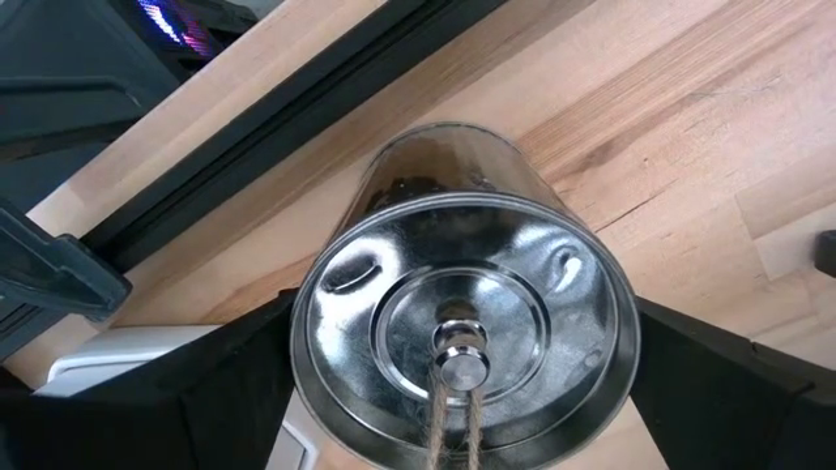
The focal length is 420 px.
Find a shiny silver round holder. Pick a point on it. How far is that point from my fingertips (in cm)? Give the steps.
Where the fingertips would meet: at (460, 313), depth ≈ 11.0 cm
Shiny silver round holder: at (465, 287), depth ≈ 8.5 cm
Ahead = object depth − fingertip depth = 8.5 − 11.0 = -2.5 cm
Right of the fingertips ≈ -0.1 cm
Down from the fingertips ≈ -0.9 cm
Distance = √(ahead² + right² + down²) = √((-2.5)² + (-0.1)² + (-0.9)²) = 2.7 cm
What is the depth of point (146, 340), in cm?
18.0
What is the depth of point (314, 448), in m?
0.191
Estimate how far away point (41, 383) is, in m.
0.212
